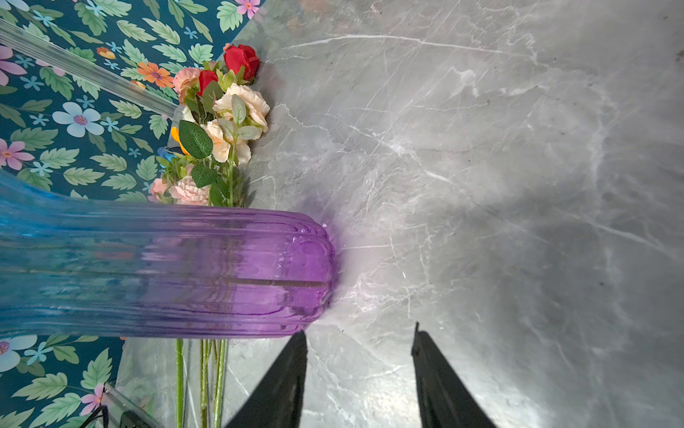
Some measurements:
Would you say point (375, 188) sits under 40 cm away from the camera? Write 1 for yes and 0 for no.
1
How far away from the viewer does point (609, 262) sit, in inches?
4.8
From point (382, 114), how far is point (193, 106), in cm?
38.1
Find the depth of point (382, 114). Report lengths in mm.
233
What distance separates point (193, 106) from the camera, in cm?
42.7
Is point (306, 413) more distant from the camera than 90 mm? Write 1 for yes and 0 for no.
1
